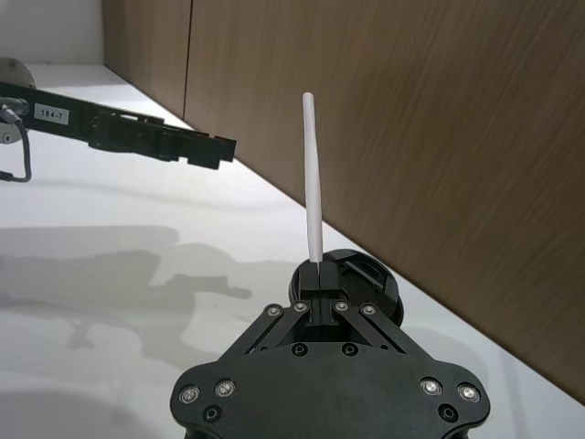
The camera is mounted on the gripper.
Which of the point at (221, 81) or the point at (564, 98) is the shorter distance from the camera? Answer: The point at (564, 98).
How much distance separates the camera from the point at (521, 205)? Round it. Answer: 35 cm.
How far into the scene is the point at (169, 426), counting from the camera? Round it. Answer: 26 cm.
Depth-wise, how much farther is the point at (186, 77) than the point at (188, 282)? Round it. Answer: 30 cm.
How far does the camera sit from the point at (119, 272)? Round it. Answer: 37 cm.
